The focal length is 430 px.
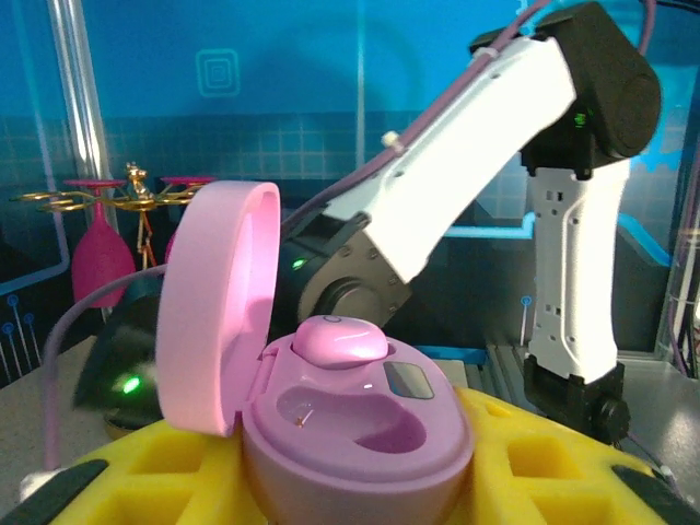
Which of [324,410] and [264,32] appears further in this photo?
[264,32]

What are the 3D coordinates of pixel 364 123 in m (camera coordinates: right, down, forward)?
(0.025, -0.230, 0.705)

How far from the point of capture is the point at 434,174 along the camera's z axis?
0.254 meters

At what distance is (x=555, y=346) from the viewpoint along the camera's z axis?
1.289ft

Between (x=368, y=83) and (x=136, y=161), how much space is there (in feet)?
1.483

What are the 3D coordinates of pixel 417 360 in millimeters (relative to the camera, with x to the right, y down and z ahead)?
(14, 21, 89)

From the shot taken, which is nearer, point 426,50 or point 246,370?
point 246,370

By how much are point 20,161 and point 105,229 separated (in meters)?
0.240

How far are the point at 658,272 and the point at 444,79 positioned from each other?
46.7cm

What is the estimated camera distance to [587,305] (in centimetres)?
36.4

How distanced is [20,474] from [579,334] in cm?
60.9

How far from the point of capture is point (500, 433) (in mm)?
69

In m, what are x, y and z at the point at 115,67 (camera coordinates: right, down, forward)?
(-0.417, -0.346, 0.749)

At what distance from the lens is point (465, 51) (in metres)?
0.653

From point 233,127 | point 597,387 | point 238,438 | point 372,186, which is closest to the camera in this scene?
point 238,438

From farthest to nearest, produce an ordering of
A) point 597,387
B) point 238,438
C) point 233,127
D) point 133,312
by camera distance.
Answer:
point 233,127
point 597,387
point 133,312
point 238,438

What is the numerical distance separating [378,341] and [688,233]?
753 mm

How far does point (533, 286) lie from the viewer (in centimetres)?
72.5

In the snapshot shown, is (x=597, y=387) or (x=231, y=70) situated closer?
(x=597, y=387)

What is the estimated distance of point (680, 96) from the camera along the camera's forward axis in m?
0.617

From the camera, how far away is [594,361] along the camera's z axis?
0.379 metres

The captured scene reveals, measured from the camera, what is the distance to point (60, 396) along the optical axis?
624 millimetres
